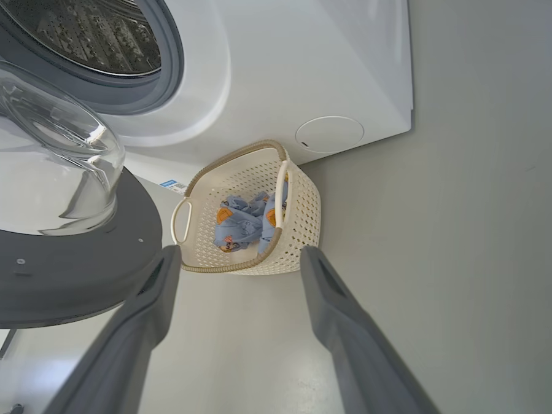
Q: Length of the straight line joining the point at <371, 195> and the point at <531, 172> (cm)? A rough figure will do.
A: 19 cm
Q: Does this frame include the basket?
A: yes
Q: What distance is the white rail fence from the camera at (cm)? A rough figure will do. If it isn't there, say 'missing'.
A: missing
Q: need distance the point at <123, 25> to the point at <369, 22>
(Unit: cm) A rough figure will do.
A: 42 cm
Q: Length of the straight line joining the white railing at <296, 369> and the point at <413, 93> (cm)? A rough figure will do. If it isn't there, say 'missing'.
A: missing
